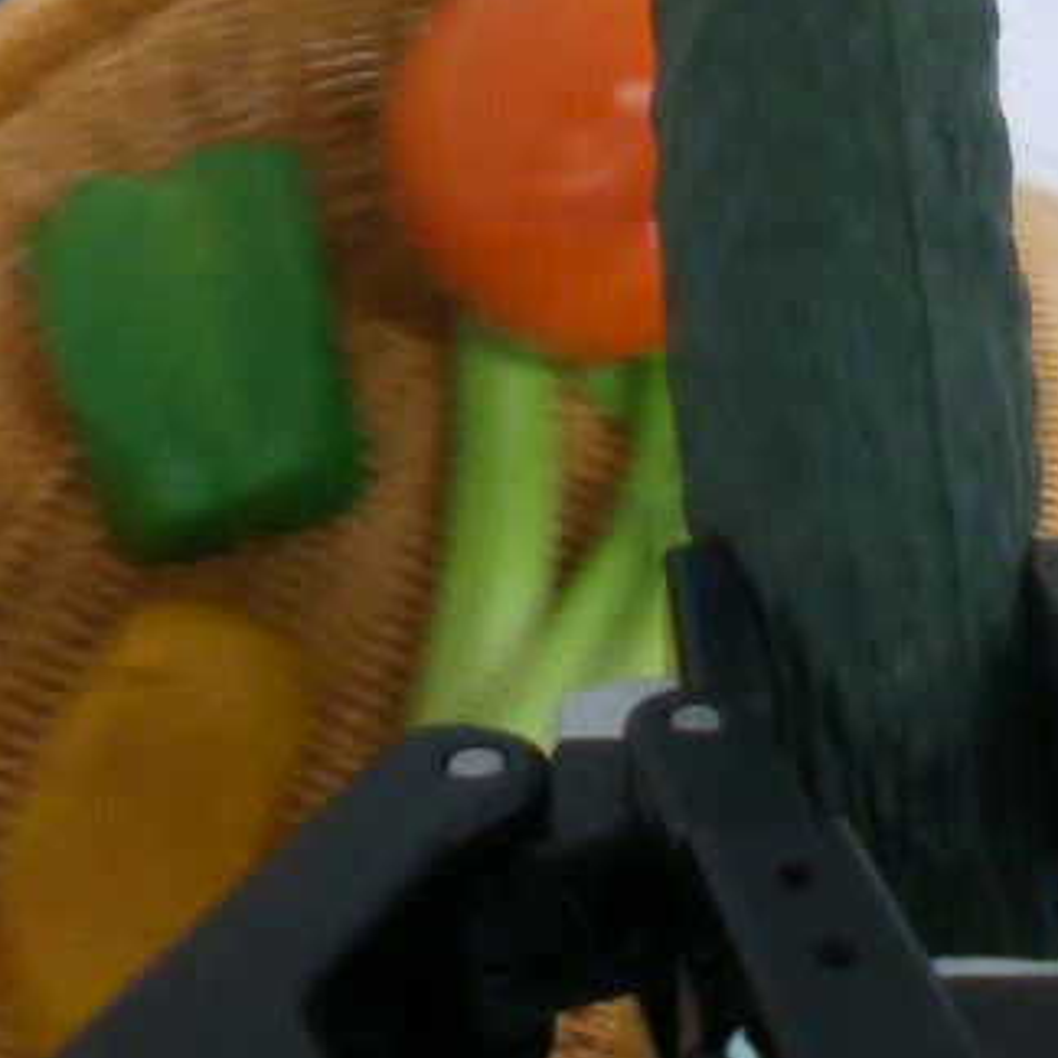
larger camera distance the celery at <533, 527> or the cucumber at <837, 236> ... The celery.
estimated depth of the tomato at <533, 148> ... 40 cm.
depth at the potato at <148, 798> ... 43 cm.
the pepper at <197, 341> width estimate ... 6 cm.
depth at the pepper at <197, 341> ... 41 cm.
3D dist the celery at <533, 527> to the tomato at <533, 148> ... 9 cm.
